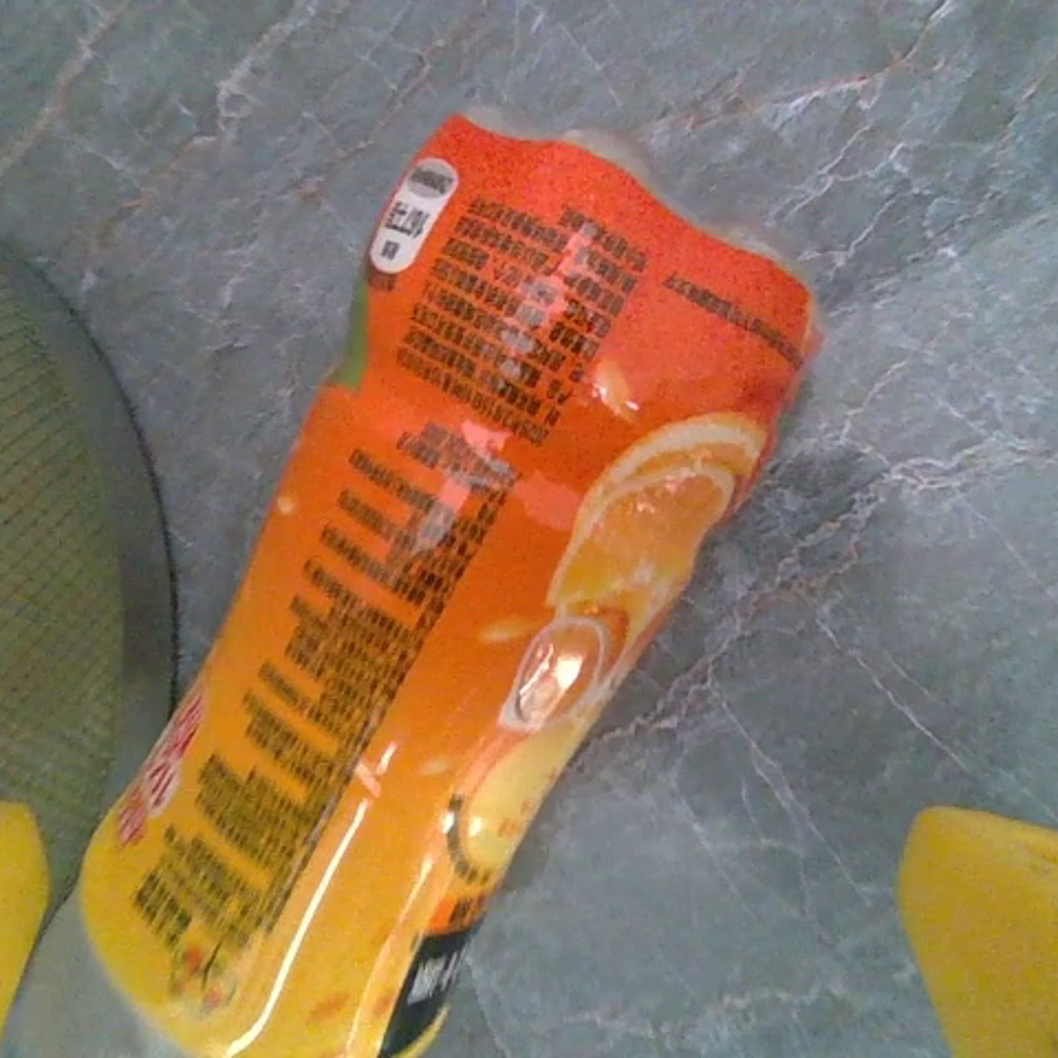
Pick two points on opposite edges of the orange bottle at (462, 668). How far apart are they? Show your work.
True size ≈ 5.1 cm
Endpoints: (249, 570), (587, 726)
Size in the image = √((587 - 249)² + (726 - 570)²) = 372 px
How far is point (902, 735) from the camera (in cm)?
13.9
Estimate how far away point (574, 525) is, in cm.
10.0
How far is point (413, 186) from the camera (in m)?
0.107
